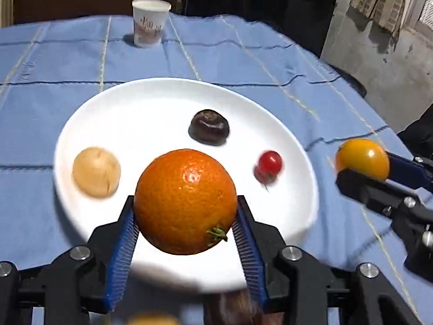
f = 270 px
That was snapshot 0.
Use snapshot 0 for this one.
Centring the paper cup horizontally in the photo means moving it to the right.
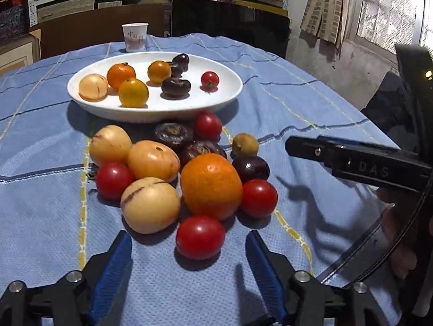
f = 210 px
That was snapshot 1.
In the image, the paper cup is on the left.
